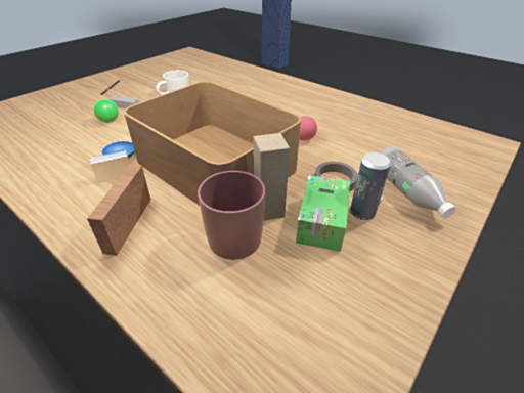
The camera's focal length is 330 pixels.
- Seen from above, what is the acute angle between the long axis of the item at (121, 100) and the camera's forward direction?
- 73 degrees
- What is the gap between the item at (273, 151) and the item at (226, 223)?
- 0.012 m
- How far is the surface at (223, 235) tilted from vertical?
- 3 degrees
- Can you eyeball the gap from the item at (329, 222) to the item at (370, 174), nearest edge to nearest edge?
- 0.010 m
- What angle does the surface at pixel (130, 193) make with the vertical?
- 0 degrees
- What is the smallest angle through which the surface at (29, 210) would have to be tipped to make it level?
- 0 degrees
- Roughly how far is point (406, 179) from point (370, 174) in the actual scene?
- 0.145 m
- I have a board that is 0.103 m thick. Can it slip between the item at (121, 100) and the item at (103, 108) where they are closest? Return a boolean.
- false
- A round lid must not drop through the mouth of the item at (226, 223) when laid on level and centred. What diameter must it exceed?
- 0.107 m
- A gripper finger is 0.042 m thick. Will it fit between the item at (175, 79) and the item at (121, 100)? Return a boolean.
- true
